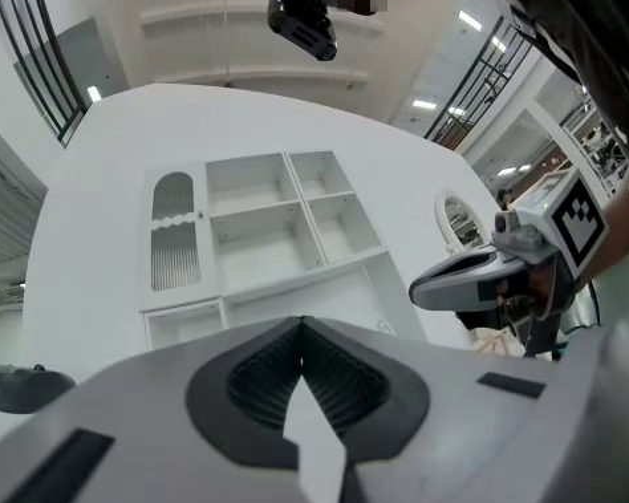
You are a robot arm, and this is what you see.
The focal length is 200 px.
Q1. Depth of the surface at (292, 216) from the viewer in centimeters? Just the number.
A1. 95

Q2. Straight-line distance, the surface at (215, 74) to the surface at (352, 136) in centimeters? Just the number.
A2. 355

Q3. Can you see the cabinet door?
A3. yes

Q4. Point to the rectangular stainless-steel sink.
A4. rectangular stainless-steel sink not found

